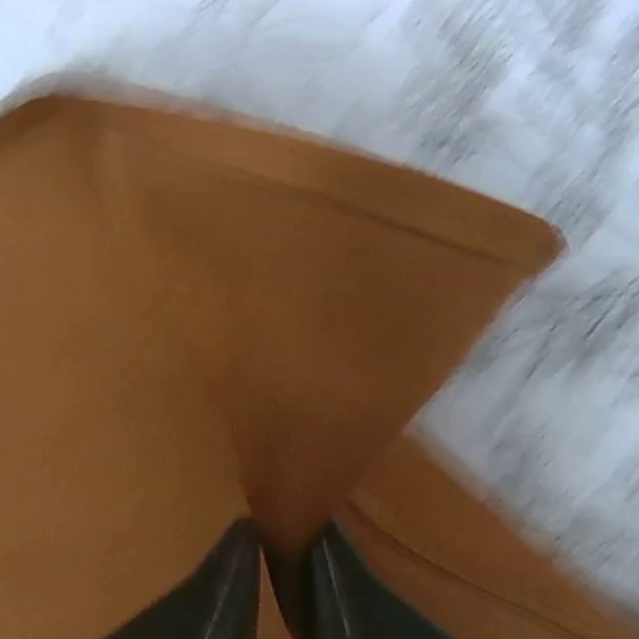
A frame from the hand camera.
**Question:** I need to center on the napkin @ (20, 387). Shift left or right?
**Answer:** left

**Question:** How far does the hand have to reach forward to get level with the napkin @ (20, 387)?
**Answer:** 0.051 metres

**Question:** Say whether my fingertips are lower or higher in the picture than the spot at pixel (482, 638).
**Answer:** higher

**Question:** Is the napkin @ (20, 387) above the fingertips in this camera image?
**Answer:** yes

